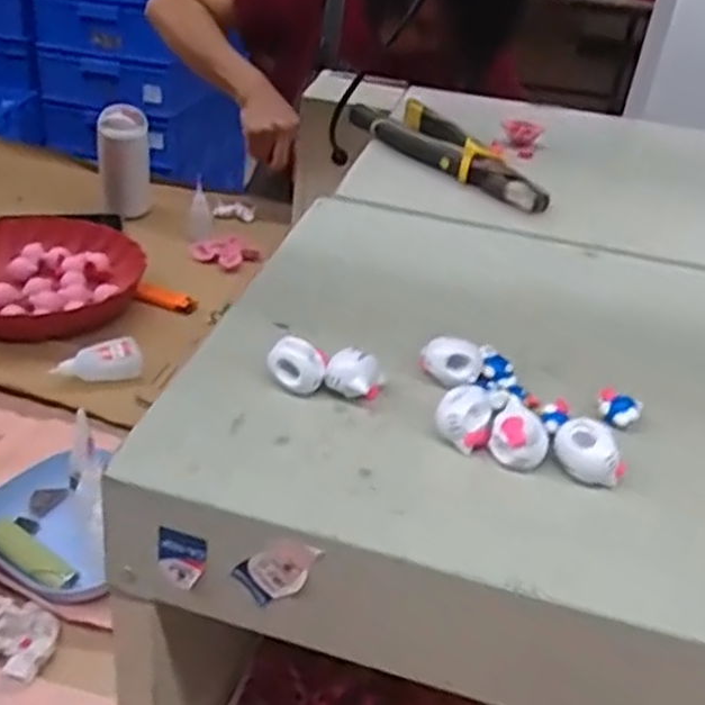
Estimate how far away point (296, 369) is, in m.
0.34
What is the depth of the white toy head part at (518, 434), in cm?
32.3
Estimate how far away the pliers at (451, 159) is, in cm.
62.0
